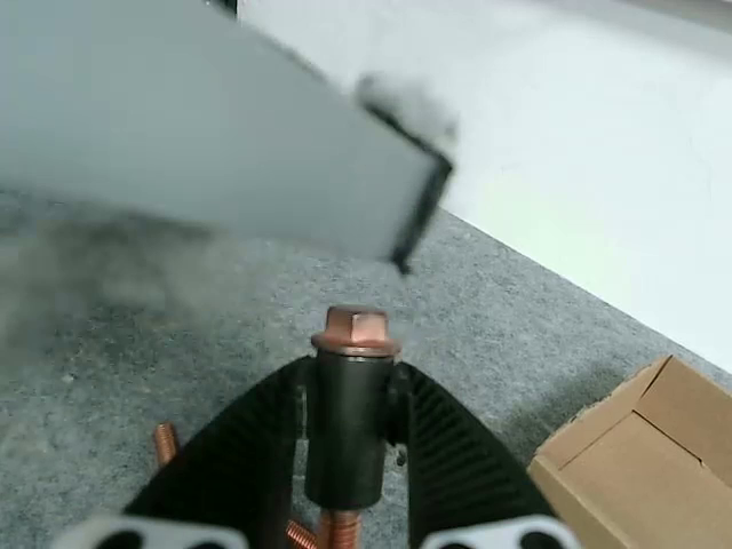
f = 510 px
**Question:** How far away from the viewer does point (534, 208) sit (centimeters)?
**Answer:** About 48.7 cm.

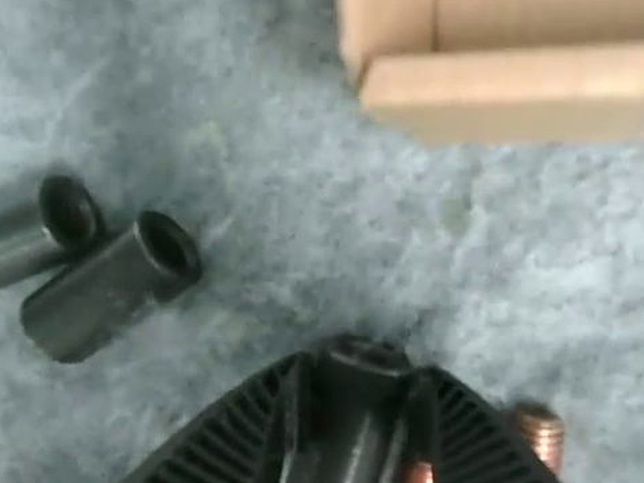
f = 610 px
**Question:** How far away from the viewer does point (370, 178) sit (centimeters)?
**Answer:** About 10.2 cm.

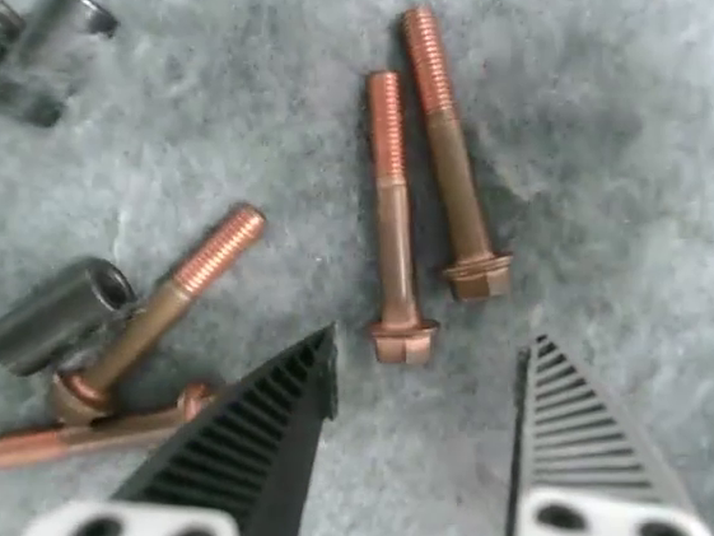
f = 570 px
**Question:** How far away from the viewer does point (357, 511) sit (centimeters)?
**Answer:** About 16.3 cm.

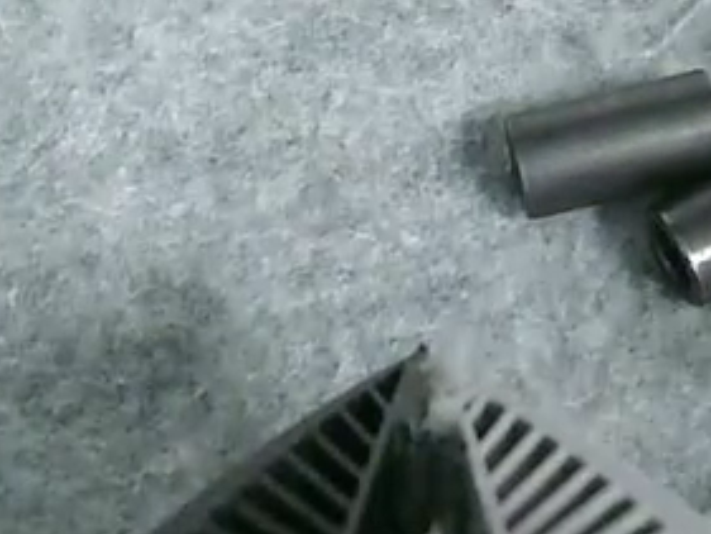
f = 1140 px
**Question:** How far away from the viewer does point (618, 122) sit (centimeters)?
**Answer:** About 17.8 cm.

